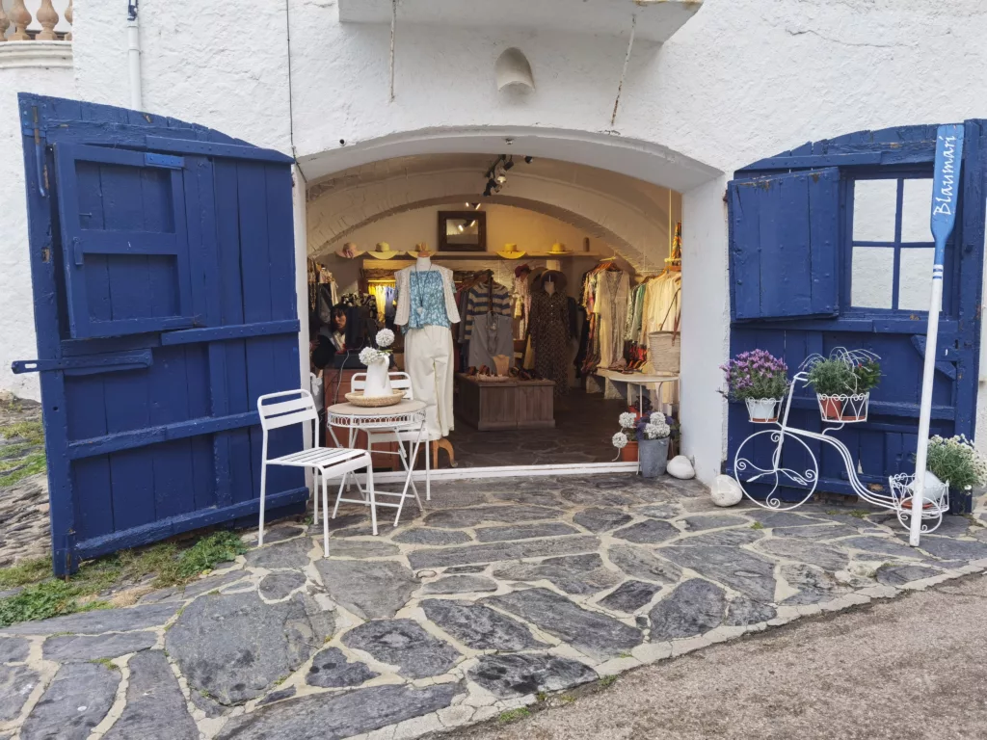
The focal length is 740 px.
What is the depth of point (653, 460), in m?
6.453
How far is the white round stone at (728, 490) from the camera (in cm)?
561.7
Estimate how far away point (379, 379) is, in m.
5.367
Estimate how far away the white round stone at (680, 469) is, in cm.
635.2
